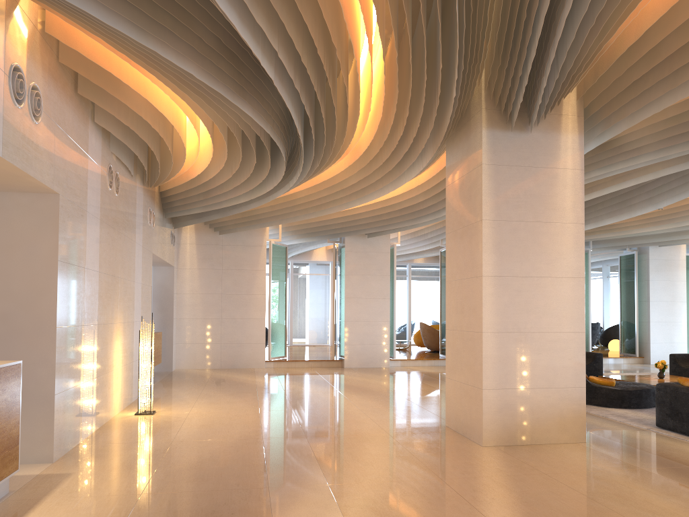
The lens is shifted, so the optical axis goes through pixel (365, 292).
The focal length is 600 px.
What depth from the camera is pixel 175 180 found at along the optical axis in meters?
11.7

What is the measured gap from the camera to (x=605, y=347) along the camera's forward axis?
23271 mm

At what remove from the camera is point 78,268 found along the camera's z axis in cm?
649

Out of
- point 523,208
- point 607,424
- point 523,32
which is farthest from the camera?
point 607,424

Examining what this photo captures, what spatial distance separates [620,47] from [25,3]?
526cm

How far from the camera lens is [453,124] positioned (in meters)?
7.07

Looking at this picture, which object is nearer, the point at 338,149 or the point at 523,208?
the point at 523,208

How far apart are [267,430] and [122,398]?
2.81 m

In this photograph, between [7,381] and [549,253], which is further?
[549,253]

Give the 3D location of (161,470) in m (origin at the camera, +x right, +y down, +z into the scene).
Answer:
(-1.88, 1.63, 5.49)

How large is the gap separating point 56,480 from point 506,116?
18.8 ft

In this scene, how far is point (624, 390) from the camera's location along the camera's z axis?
30.0 ft

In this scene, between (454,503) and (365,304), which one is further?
(365,304)

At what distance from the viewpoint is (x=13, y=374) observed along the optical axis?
473cm

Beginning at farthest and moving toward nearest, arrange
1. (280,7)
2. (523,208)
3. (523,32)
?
(523,208)
(523,32)
(280,7)

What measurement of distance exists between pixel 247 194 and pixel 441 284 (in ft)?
27.1

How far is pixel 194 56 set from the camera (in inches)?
200

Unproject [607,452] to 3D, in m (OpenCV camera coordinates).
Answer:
(2.55, 1.68, 6.30)

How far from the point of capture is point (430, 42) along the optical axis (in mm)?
7015

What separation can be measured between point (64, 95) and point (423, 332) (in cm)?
1464

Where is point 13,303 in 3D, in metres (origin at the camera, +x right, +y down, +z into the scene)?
(-3.36, 0.10, 5.71)

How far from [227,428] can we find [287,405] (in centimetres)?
197

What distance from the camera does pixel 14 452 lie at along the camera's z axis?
4.77 m
